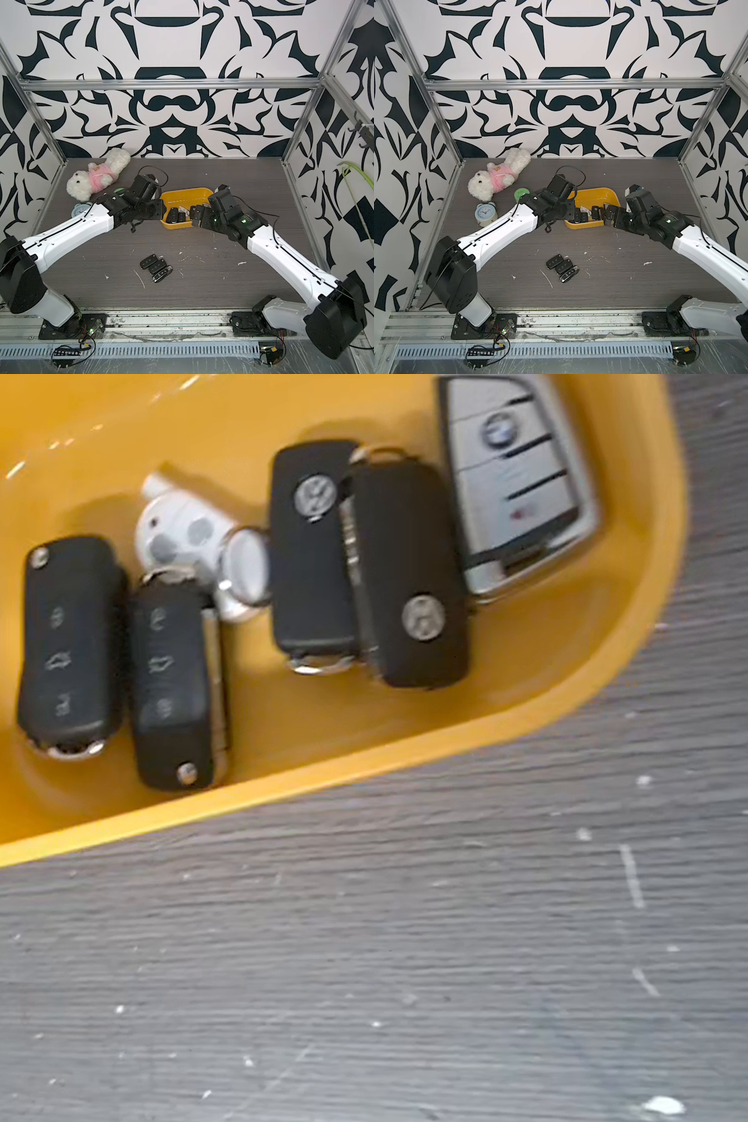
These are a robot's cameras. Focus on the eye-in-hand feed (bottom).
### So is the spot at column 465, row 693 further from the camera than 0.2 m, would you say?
Yes

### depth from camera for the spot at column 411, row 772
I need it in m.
0.269

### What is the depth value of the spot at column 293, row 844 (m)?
0.280

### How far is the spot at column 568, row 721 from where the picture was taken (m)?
0.256

